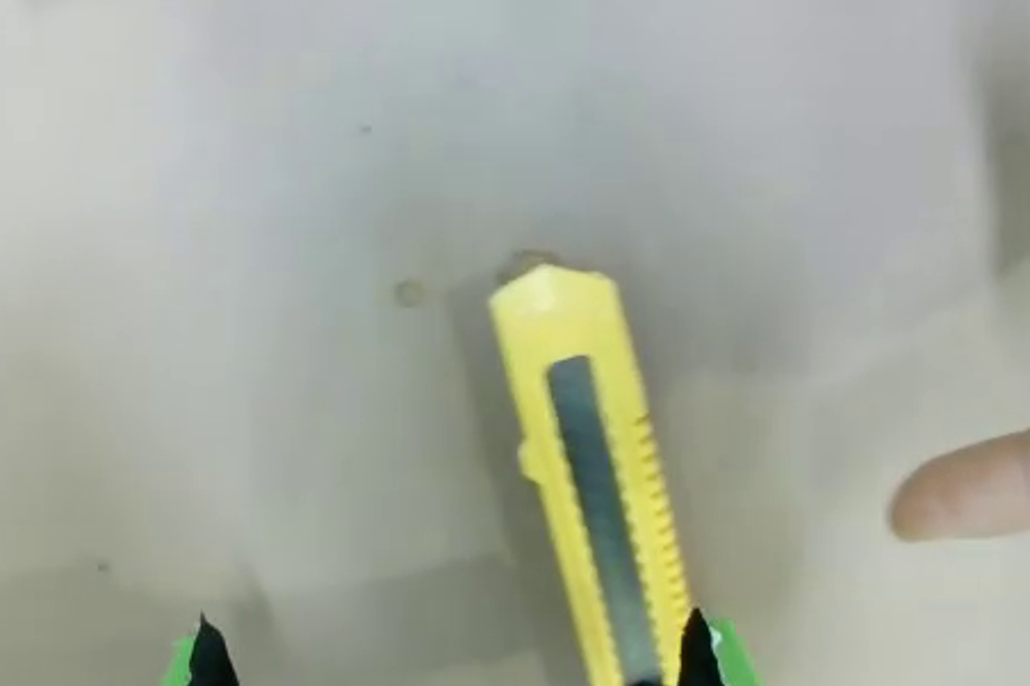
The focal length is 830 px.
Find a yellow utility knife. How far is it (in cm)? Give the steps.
Location: (589, 450)
Edge pixels: (558, 557), (675, 539)
Size in pixels = √((675 - 558)² + (557 - 539)²) = 118 px
True size ≈ 2.4 cm
Depth = focal length · true size / size in pixels = 830 · 2.4 / 118 = 16.9 cm
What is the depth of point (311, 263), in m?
0.152
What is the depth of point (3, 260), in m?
0.150
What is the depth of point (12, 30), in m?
0.136
